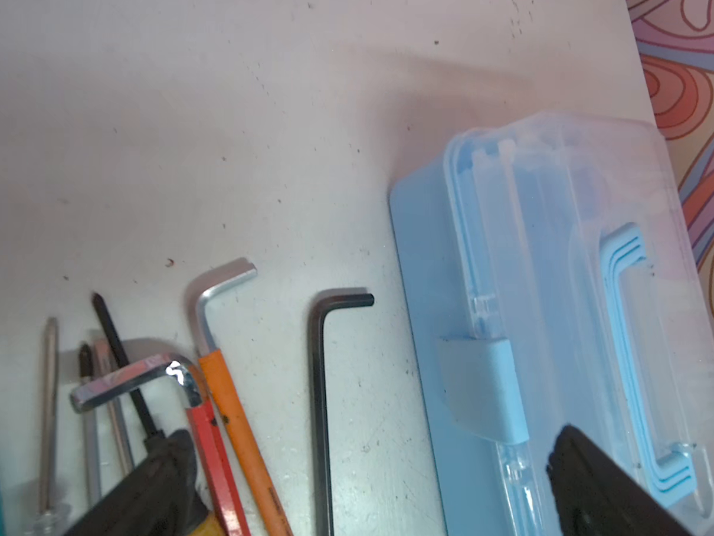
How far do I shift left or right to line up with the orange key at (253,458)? left 2.2 inches
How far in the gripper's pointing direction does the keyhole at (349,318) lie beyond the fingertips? no keyhole in this image
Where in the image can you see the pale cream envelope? can't see any pale cream envelope
